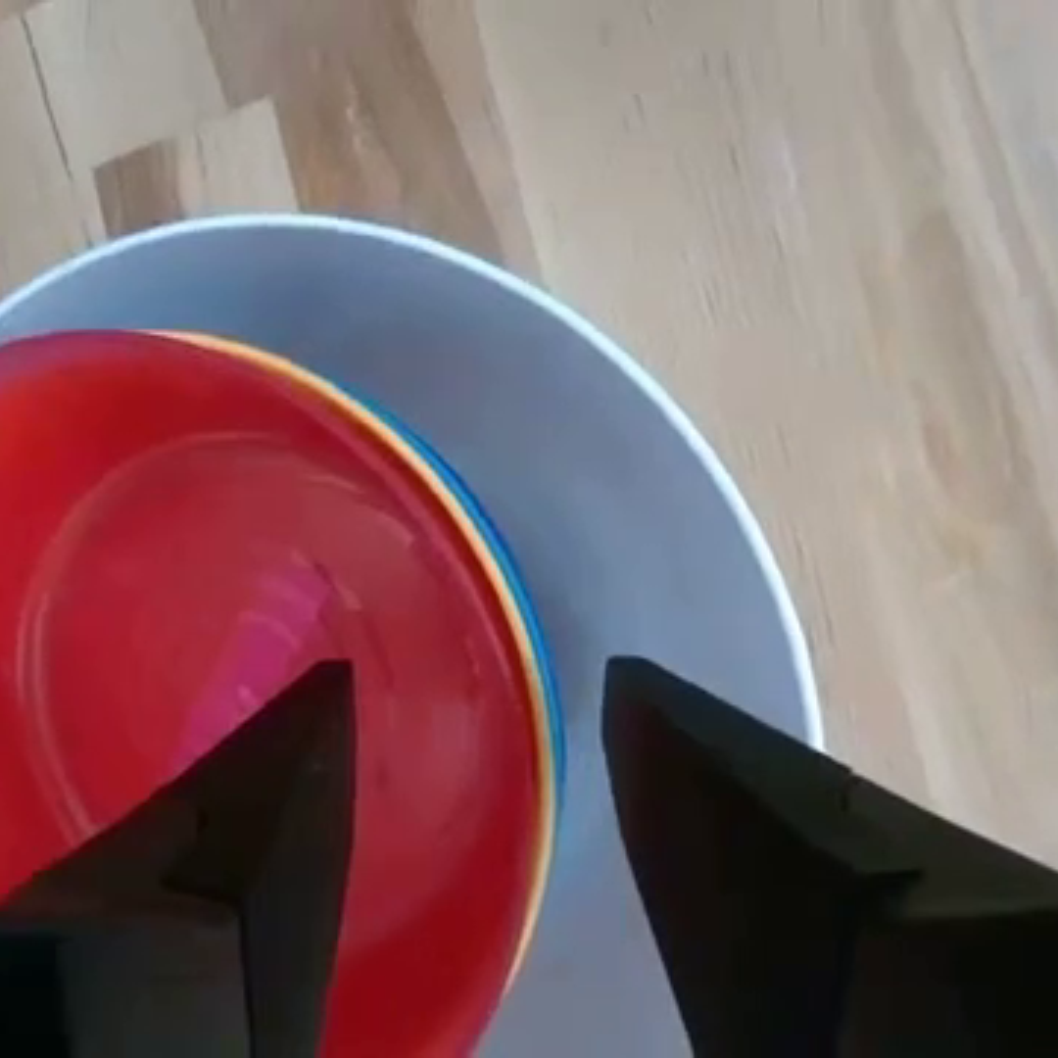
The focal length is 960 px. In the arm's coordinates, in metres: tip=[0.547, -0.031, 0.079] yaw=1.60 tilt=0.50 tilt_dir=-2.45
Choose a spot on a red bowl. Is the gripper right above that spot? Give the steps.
Red bowl: at (121, 530)
Going straight down, the gripper lands at: (507, 686)
Error right in the image ≈ -0.066 m
Error up in the image ≈ 0.021 m
Image right, in the arm's axes = (cos(yaw), sin(yaw)) = (cos(1.60), sin(1.60)) = (-0.029, 1.000)
Image up, in the arm's axes = (-sin(yaw), cos(yaw)) = (-1.000, -0.029)
Move = error right × image right + error up × image up = -0.066 × (-0.029, 1.000) + 0.021 × (-1.000, -0.029) = (-0.019, -0.067) m
Target = tip + move = (0.547, -0.031) + (-0.019, -0.067) = (0.528, -0.098) m
Length of the move = √((-0.019)² + (-0.067)²) = 0.070 m
Lined up (within 0.02 m)? 0.070 ≥ 0.02, so no
